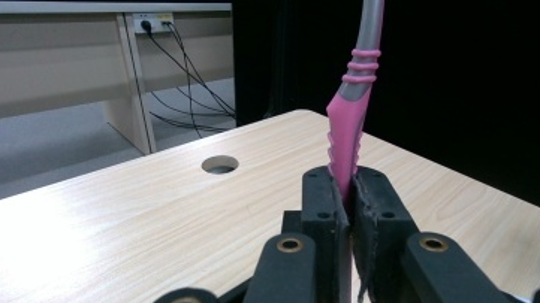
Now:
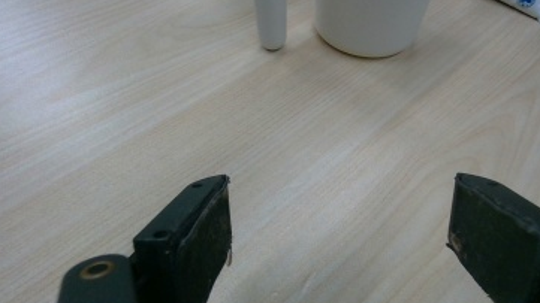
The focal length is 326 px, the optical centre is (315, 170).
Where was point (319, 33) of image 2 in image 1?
out of view
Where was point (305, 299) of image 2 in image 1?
out of view
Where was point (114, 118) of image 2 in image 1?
out of view
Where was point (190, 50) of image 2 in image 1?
out of view
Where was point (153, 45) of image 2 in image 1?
out of view
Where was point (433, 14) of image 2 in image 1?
out of view
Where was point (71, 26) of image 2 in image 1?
out of view
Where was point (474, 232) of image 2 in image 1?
on the gripper
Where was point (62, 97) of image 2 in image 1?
out of view
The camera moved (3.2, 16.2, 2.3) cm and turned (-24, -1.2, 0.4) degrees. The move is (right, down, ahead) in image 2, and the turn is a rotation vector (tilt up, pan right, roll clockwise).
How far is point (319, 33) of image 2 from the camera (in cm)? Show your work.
Same point in image 1: out of view, so can't triangulate
Depth ≈ 21.3 cm
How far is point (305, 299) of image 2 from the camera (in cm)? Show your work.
Same point in image 1: out of view, so can't triangulate
Depth ≈ 12.3 cm
